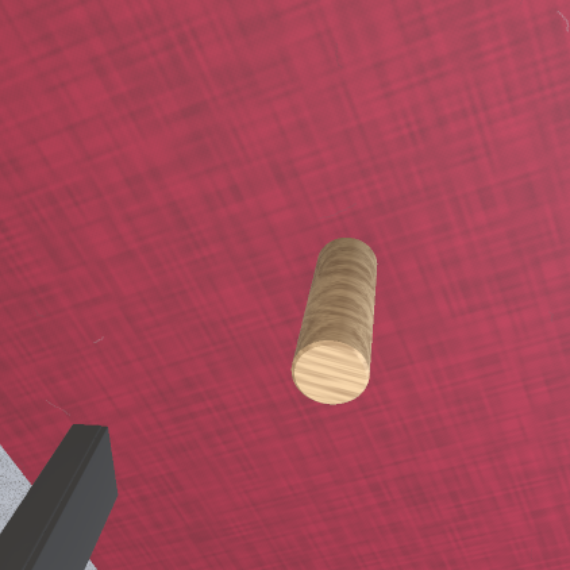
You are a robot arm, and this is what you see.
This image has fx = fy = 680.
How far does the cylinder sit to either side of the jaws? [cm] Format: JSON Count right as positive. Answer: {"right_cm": -0.5}
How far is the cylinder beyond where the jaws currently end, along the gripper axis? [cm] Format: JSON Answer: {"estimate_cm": 5.7}
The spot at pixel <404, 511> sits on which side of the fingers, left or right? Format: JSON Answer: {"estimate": "right"}
